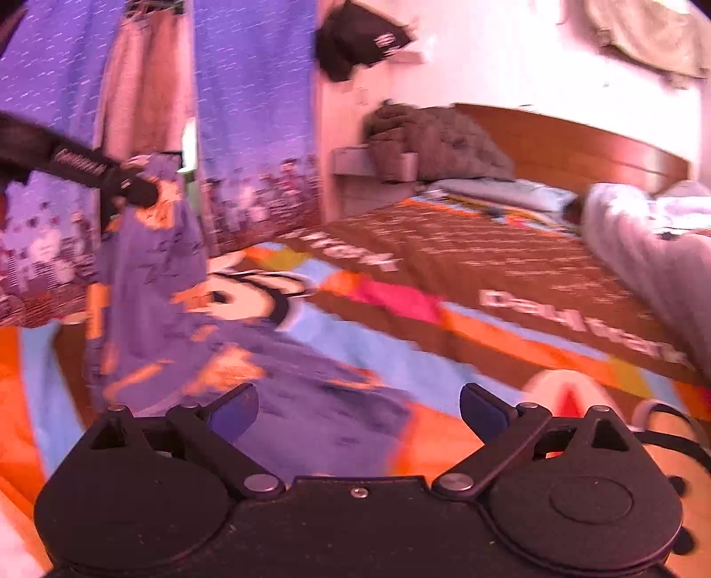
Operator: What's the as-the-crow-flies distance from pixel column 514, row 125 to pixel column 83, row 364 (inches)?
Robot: Somewhere around 75.6 in.
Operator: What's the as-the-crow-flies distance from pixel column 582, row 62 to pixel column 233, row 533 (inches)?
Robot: Somewhere around 84.9 in.
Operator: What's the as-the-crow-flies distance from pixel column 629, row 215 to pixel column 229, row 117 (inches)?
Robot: Somewhere around 51.6 in.
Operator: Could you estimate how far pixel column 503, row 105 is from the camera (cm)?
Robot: It's 148.9 cm away.
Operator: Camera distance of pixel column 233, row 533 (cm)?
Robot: I'd say 4.1 cm.
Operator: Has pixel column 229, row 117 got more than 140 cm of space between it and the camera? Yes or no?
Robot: No
